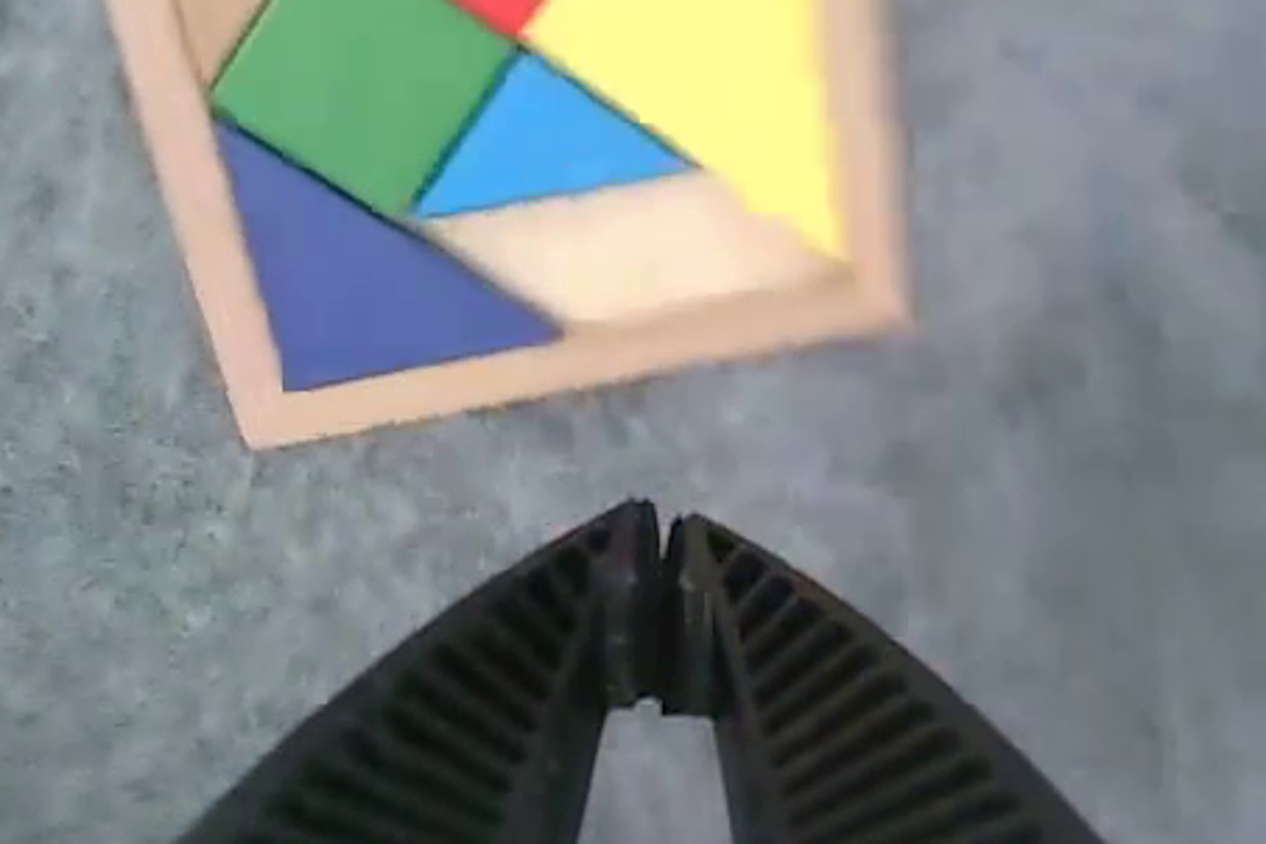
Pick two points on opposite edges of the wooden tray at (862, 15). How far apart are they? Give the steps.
Actual span ≈ 13.2 cm
Edge pixels: (126, 68), (884, 8)
Span in pixels = √((884 − 126)² + (68 − 8)²) = 760 px
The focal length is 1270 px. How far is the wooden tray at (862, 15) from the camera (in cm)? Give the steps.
Depth = focal length × actual span ÷ span in pixels = 1270 × 13.2 ÷ 760 = 22.1 cm
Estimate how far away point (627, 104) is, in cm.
22.7
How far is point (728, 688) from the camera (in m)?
0.11
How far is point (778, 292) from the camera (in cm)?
24.6
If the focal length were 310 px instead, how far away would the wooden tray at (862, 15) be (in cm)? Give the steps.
Depth = focal length × actual span ÷ span in pixels = 310 × 13.2 ÷ 760 = 5.4 cm
